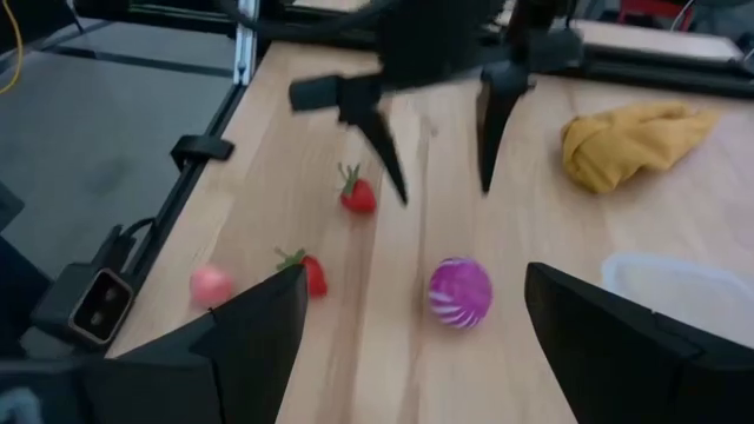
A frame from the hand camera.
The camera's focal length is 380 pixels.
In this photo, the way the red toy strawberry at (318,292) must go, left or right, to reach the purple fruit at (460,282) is right.
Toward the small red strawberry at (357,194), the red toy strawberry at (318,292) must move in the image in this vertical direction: up.
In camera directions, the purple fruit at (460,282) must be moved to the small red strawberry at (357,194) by 3.2 inches to the left, 2.7 inches up and 3.1 inches forward.
